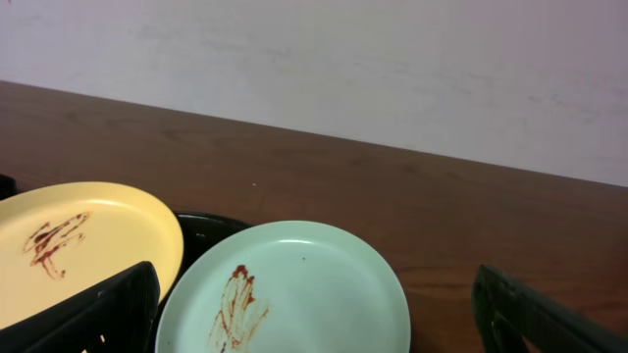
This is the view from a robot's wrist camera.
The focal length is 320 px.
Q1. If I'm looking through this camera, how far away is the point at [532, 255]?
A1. About 38.5 cm.

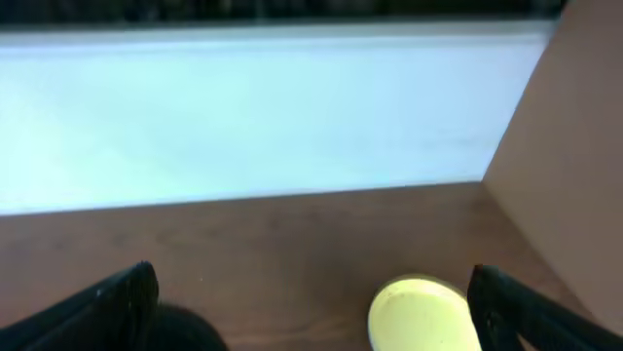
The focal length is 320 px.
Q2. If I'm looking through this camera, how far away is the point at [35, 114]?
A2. About 57.1 cm.

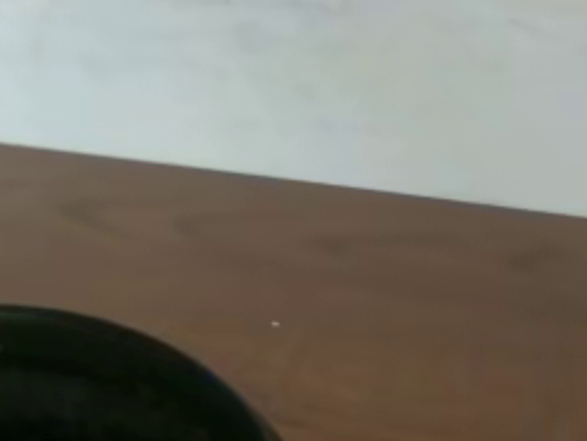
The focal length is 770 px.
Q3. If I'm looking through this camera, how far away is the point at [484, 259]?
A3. About 52.2 cm.

